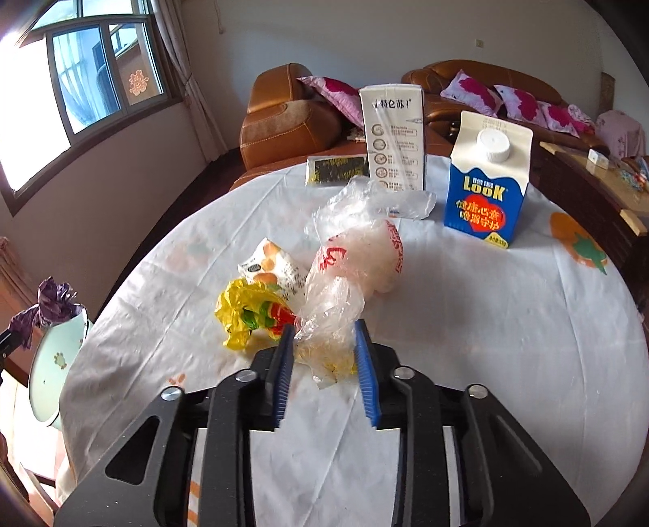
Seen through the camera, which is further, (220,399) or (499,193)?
(499,193)

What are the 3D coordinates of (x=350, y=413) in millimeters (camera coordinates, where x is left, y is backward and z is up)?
(-17, -127, -86)

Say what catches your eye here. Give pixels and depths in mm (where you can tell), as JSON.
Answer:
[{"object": "dark flat packet", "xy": [337, 170], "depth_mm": 303}, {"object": "clear plastic bag", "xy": [345, 284]}, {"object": "purple wrapper", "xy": [49, 308]}, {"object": "table", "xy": [487, 333], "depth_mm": 142}, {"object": "blue milk carton", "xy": [487, 187], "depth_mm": 173}, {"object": "yellow wrapper", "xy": [248, 312], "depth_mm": 156}]

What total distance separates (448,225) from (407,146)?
0.287ft

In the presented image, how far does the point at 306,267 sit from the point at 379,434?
0.478 feet

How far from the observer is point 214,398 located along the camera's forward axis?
64mm

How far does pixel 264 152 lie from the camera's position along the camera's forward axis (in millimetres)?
1029

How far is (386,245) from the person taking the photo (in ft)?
0.500

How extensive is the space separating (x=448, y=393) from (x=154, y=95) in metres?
2.591

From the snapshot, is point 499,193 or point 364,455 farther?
point 499,193

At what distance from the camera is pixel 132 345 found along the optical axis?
0.178 metres

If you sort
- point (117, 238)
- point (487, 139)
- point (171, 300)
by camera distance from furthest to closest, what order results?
point (117, 238) > point (171, 300) > point (487, 139)

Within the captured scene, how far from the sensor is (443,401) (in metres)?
0.064

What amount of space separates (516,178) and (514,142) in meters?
0.033

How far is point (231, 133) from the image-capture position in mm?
2281

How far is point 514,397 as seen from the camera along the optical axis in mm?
104

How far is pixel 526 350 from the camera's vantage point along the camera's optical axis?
0.401ft

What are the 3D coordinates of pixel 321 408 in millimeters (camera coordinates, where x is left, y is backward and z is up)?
(-1, -132, -85)
